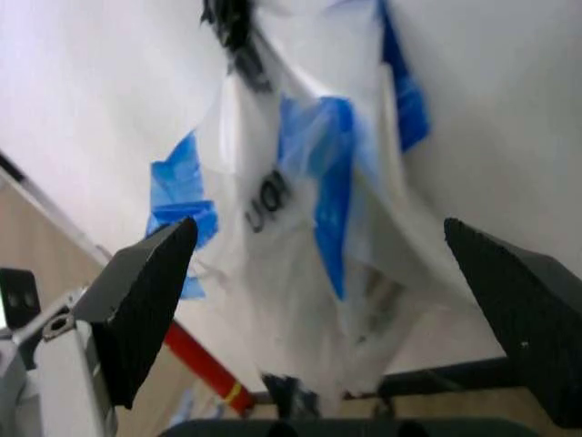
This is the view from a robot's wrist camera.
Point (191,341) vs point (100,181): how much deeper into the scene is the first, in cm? About 31.4 centimetres.
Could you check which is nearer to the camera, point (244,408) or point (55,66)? Pretty sure it's point (55,66).
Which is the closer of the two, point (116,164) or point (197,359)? It's point (116,164).
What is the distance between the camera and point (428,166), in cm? It's 33.9 centimetres away.
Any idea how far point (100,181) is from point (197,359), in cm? It comes to 54.7 centimetres.
